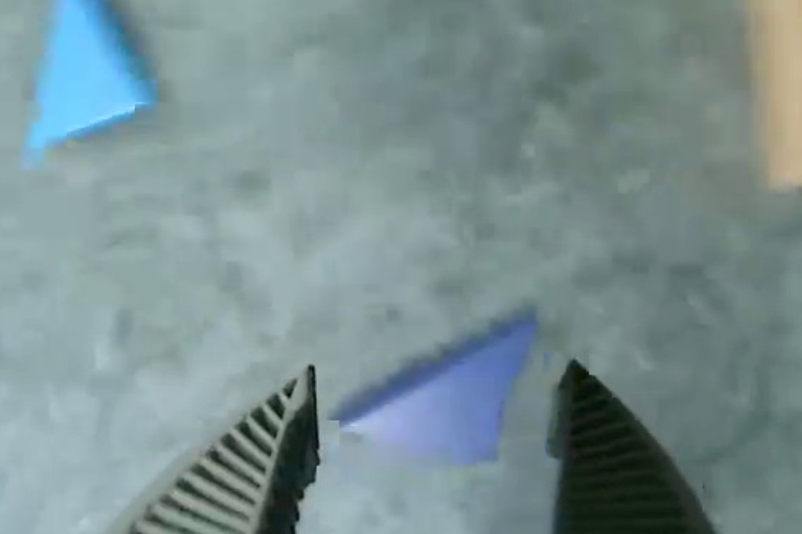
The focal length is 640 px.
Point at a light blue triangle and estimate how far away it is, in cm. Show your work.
Location: (84, 70)
Endpoints: (42, 60), (155, 79)
Span in the image = √((155 - 42)² + (79 - 60)²) = 115 px
Real span ≈ 2.8 cm
Distance from the camera = focal length · real span / span in the image = 640 · 2.8 / 115 = 15.6 cm
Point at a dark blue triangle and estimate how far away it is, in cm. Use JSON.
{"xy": [449, 399], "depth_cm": 19.0}
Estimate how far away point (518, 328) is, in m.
0.184
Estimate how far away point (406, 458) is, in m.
0.203
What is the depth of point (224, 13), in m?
0.158
